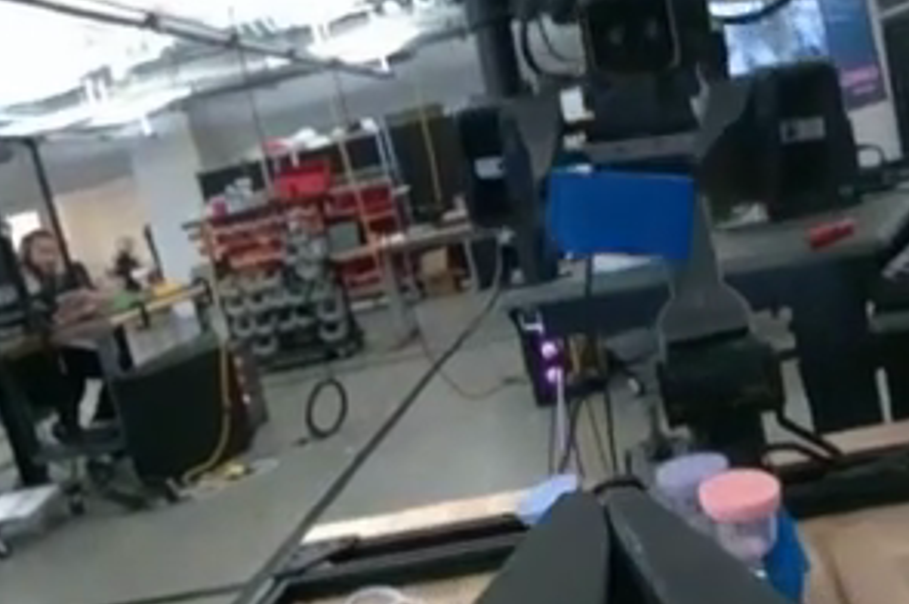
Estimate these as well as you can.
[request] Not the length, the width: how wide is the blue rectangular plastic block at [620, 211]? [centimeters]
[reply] The width across the blue rectangular plastic block at [620, 211] works out to 3.3 centimeters.
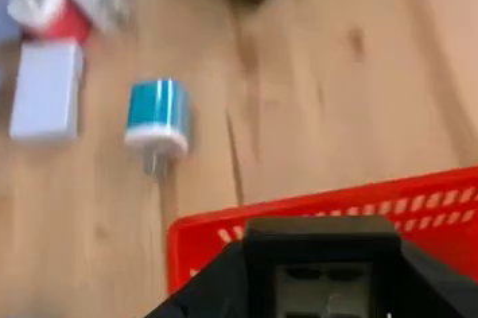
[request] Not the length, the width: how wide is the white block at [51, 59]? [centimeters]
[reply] The width across the white block at [51, 59] works out to 3.7 centimeters.
